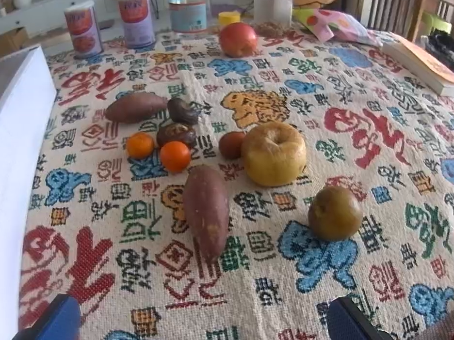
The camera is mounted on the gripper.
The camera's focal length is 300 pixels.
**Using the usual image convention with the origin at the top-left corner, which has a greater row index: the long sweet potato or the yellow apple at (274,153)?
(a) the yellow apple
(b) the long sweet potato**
b

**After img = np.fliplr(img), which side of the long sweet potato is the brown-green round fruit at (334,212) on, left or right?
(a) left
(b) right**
a

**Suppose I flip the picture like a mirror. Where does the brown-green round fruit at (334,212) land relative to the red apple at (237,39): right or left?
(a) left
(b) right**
a

